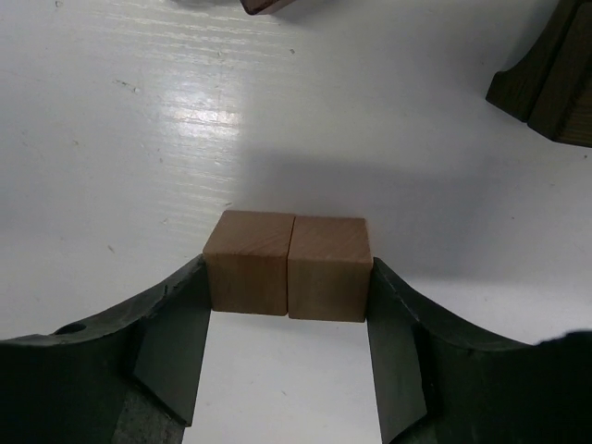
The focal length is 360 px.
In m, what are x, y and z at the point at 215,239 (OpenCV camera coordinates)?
(-0.033, 0.007, 0.136)

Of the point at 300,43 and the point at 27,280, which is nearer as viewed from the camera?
the point at 300,43

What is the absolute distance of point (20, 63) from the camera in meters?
0.13

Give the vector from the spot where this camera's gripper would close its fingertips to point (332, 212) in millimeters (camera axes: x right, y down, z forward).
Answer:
(17, -22, 1)

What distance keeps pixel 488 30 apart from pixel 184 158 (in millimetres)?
115

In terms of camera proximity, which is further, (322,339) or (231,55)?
(322,339)

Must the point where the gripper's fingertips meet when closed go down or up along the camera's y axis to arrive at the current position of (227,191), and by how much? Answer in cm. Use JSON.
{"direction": "up", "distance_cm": 3.0}

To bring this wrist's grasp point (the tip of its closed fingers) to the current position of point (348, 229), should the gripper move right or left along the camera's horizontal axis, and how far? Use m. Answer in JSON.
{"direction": "right", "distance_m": 0.023}

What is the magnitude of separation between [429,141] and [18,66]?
0.15 meters

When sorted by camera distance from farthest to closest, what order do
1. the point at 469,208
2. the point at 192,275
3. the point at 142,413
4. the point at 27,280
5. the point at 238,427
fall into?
the point at 238,427 > the point at 27,280 > the point at 469,208 > the point at 192,275 > the point at 142,413

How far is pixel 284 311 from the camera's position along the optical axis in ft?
0.46

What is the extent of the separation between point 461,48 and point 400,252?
8.1cm

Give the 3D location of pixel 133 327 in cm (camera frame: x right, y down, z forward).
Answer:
(-3.7, 2.3, 7.8)

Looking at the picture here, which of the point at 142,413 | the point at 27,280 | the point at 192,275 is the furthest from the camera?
the point at 27,280

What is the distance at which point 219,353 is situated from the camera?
0.20m

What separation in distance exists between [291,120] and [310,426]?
19.1 centimetres

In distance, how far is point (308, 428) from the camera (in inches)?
8.97

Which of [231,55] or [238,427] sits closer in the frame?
[231,55]

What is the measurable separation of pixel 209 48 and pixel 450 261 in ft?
0.42

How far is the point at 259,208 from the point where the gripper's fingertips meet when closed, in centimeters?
2.7

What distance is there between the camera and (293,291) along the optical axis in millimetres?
134

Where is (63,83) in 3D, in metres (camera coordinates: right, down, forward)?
(-0.088, -0.050, 0.132)

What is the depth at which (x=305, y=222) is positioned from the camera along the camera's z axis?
14.7 cm

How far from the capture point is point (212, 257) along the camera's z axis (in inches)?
5.14

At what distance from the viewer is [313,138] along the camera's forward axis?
0.14 m

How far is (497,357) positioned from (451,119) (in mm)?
102

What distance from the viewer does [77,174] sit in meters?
0.15
